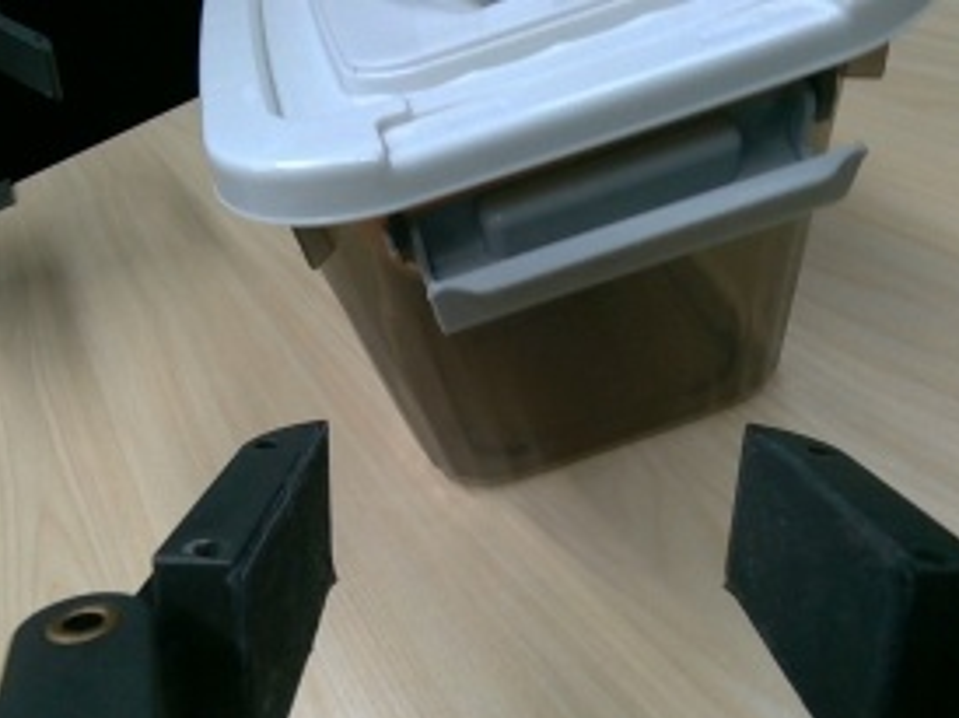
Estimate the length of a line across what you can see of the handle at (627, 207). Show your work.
True size ≈ 8.9 cm
Endpoints: (425, 277), (806, 147)
Apparent size = sqrt((806 - 425)^2 + (277 - 147)^2) = 403 px
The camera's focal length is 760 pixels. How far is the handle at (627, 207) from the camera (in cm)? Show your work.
Distance = focal length * true size / apparent size = 760 * 8.9 / 403 = 16.8 cm
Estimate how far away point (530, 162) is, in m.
0.15
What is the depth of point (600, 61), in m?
0.15
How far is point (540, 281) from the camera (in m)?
0.15
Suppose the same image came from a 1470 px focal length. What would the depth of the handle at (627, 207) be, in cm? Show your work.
Distance = focal length * true size / apparent size = 1470 * 8.9 / 403 = 32.5 cm
